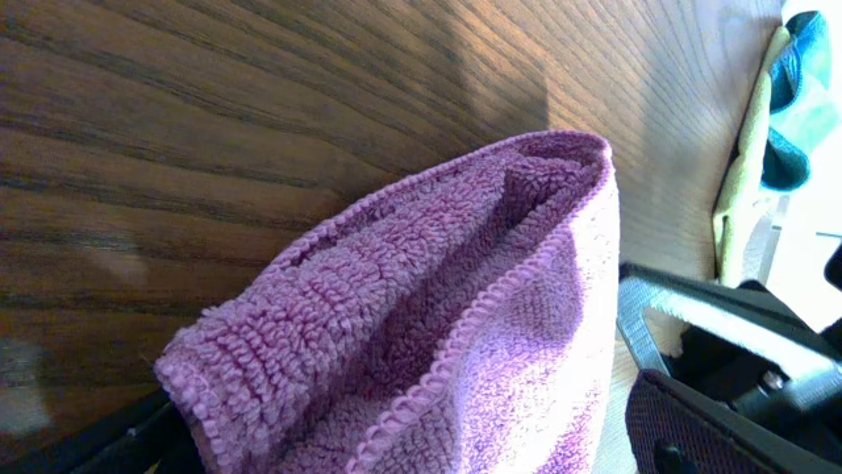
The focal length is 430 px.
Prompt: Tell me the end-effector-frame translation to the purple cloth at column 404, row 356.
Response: Relative to the gripper's fingertips, the purple cloth at column 404, row 356 is positioned 0.4 centimetres to the left, 0.4 centimetres up and 0.6 centimetres forward.

